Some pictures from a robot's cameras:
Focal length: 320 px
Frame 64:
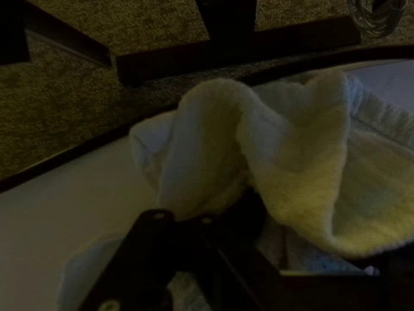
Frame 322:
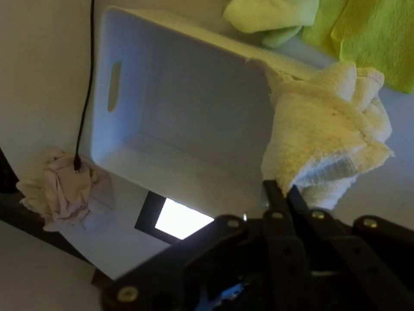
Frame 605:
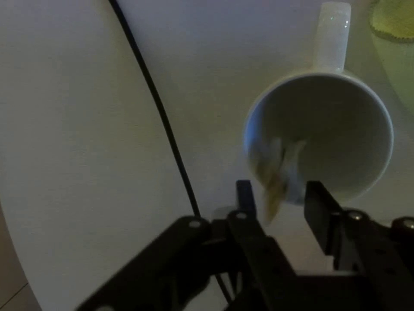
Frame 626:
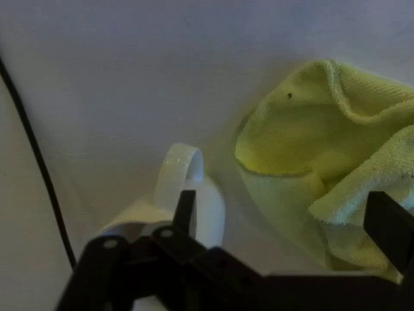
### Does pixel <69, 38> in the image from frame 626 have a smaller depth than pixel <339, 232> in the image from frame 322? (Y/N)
N

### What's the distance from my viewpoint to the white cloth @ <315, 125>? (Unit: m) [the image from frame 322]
0.163 m

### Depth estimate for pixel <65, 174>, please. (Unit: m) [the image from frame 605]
0.413 m

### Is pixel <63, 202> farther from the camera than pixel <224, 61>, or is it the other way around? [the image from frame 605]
Pixel <63, 202>

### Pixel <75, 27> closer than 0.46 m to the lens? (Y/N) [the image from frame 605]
Y

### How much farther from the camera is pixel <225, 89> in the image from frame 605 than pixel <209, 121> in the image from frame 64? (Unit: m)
0.160 m

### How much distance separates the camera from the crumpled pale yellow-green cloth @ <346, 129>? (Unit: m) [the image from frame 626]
0.236 m

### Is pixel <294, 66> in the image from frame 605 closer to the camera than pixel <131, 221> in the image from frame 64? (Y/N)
N

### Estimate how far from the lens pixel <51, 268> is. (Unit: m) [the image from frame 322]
1.884 m

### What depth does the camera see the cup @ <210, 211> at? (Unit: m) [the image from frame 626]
0.235 m

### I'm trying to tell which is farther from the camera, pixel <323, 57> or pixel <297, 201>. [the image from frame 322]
Pixel <323, 57>

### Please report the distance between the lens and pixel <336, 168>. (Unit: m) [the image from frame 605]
0.202 m

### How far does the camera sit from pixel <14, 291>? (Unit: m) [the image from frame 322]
1.708 m

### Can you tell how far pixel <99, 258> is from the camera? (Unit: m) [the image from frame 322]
1.041 m

